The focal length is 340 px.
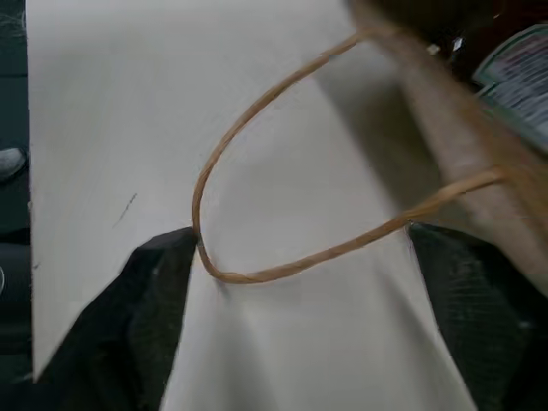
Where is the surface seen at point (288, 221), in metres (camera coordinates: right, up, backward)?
(0.007, -0.007, -0.151)

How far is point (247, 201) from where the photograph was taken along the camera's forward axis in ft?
0.513

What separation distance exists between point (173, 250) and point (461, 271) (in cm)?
6.6

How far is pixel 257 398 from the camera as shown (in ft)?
0.383

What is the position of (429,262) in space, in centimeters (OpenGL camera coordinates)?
(4.2, -1.5, -9.0)

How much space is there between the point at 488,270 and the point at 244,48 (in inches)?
7.67

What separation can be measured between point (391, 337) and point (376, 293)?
1.7cm

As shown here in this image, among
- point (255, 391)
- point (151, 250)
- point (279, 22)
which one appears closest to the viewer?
point (151, 250)

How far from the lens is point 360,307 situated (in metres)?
0.133

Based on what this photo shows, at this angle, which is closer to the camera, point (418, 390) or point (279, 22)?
point (418, 390)

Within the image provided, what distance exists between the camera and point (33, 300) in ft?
0.437

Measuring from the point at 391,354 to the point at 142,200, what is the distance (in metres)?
0.123

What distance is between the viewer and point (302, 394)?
0.119 m

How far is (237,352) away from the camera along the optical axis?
0.124 m

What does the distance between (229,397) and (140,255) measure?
0.232ft

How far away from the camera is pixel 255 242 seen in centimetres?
14.5

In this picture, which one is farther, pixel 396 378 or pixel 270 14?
pixel 270 14

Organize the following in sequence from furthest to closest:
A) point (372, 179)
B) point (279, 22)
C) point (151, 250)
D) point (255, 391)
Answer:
point (279, 22), point (372, 179), point (255, 391), point (151, 250)

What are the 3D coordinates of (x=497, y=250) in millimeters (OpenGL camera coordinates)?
(49, -10, -72)

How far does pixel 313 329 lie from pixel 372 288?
0.095 feet

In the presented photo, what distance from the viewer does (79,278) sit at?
0.137 meters

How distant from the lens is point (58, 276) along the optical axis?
137mm

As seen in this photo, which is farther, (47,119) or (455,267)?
(47,119)
